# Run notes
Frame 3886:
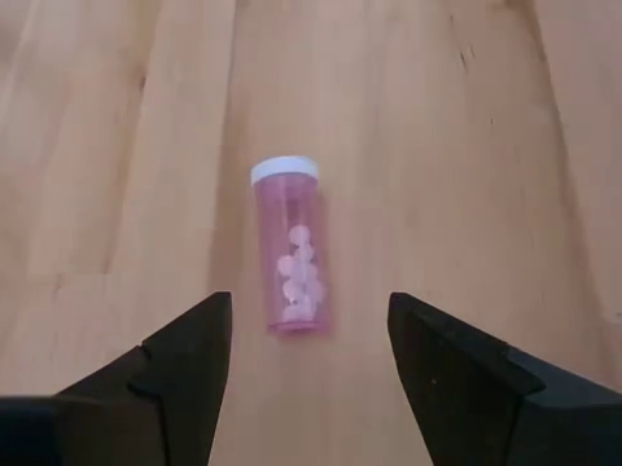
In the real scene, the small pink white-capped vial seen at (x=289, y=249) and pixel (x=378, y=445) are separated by 7.5 centimeters, point to point.
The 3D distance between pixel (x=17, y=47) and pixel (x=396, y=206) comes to 24.6 centimeters.
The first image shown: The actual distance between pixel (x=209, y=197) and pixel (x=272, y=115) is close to 4.8 centimeters.
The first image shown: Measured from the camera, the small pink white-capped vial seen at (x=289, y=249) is 16.3 centimeters away.
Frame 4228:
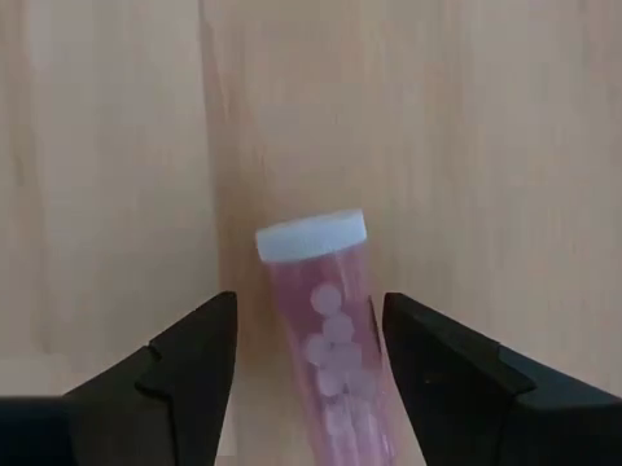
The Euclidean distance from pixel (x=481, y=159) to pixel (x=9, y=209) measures 13.1 centimeters.
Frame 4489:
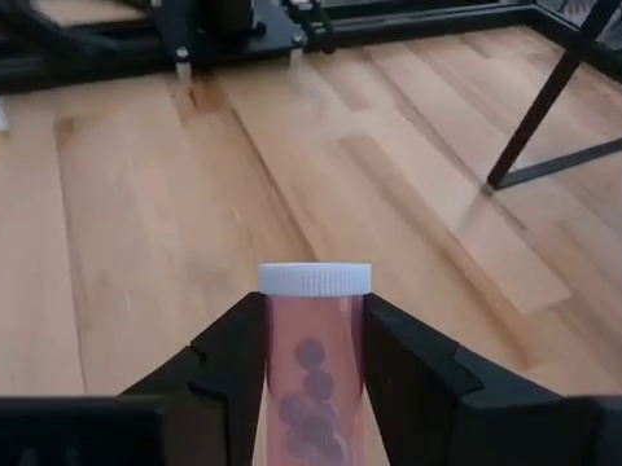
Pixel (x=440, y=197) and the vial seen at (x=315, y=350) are 23.4 centimeters apart.
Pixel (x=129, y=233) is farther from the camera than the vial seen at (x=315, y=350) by 15.5 centimeters.
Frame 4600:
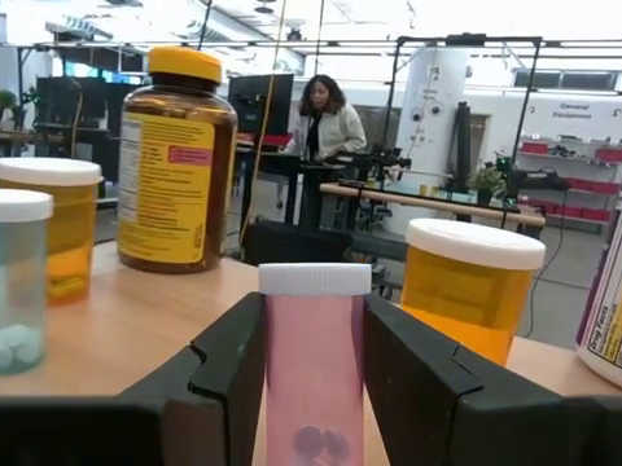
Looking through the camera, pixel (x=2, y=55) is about 451.5 centimeters away.
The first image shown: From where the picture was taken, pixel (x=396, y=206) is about 16.8 centimeters away.
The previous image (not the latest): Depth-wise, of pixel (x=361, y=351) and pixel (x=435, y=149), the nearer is pixel (x=361, y=351).
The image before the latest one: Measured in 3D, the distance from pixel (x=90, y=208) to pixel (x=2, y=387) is 11.6 centimeters.
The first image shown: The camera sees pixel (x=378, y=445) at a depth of 14.0 centimeters.
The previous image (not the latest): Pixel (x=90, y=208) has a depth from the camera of 25.8 centimeters.
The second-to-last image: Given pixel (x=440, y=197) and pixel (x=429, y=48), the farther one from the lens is pixel (x=429, y=48).
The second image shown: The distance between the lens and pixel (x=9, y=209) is 10.7 centimeters.
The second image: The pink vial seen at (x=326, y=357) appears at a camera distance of 11.1 centimeters.
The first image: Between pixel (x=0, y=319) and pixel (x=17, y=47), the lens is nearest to pixel (x=0, y=319).
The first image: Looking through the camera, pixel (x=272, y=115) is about 19.2 centimeters away.
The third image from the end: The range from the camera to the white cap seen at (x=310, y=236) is 10.6 centimeters.
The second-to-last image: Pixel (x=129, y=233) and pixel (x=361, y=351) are 19.7 centimeters apart.
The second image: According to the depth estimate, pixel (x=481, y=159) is 12.2 centimeters from the camera.
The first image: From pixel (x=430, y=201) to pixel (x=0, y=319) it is 19.3 centimeters.
